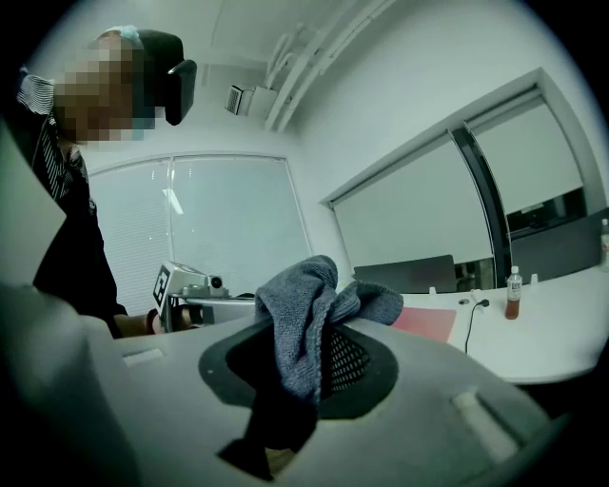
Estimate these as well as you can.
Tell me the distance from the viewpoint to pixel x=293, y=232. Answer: Roughly 128.2 cm from the viewpoint.
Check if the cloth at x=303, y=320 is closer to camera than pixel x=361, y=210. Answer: yes
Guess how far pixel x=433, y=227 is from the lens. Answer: It's 77.7 cm away.
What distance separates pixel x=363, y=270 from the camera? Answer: Its depth is about 113.1 cm.
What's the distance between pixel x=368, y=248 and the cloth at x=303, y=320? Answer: They're about 129.9 cm apart.
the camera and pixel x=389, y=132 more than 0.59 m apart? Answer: yes
